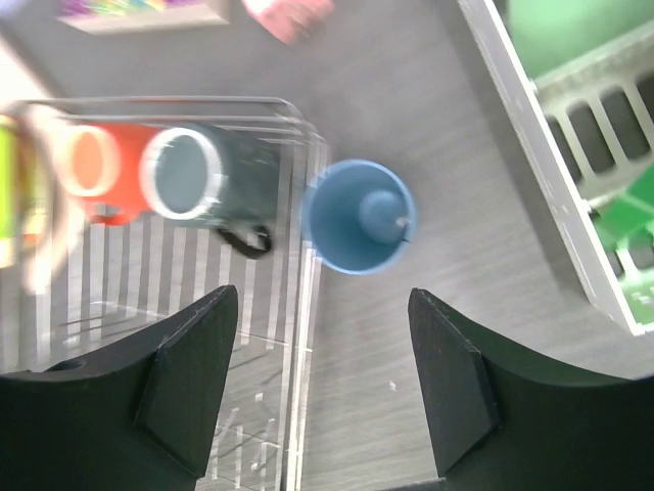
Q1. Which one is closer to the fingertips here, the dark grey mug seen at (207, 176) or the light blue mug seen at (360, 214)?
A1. the dark grey mug

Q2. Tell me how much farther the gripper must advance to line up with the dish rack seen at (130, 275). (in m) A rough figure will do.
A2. ~0.20m

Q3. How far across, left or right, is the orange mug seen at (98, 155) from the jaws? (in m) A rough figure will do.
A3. left by 0.19m

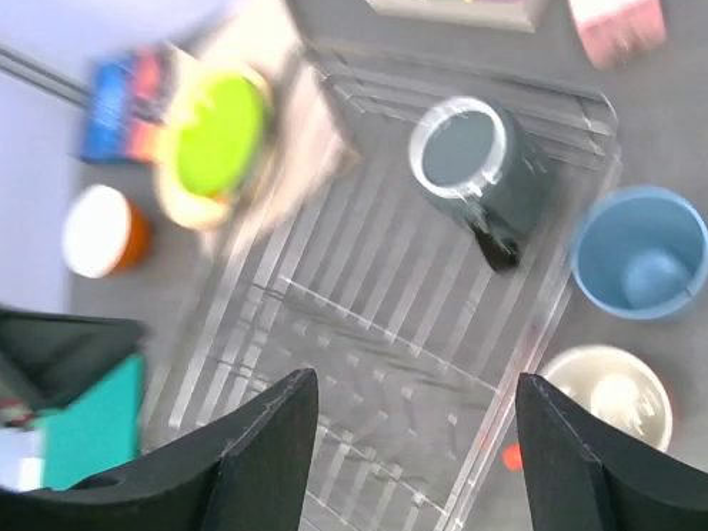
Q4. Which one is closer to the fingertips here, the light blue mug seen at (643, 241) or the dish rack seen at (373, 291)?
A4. the light blue mug

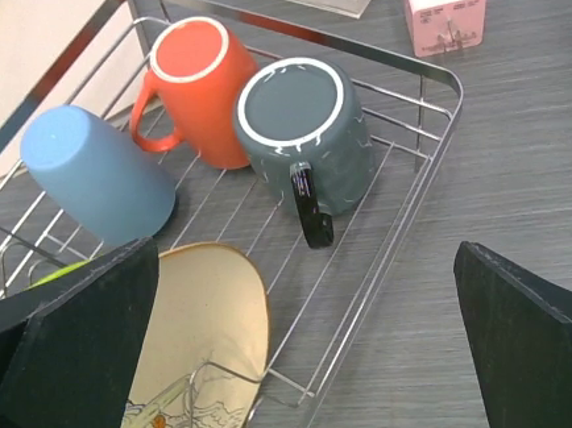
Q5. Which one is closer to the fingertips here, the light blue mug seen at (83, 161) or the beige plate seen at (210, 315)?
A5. the beige plate

